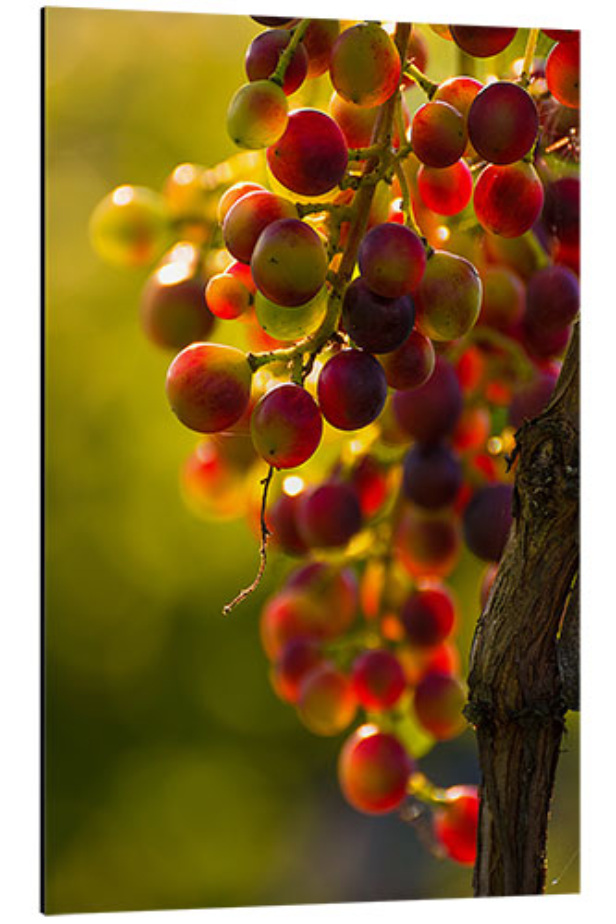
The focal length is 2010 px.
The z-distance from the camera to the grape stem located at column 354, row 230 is three hundred eighty millimetres.
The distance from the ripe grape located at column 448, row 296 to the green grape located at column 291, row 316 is thirty millimetres.
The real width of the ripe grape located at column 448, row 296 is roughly sixteen millimetres.
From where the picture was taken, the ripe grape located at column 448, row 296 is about three hundred seventy-five millimetres away.
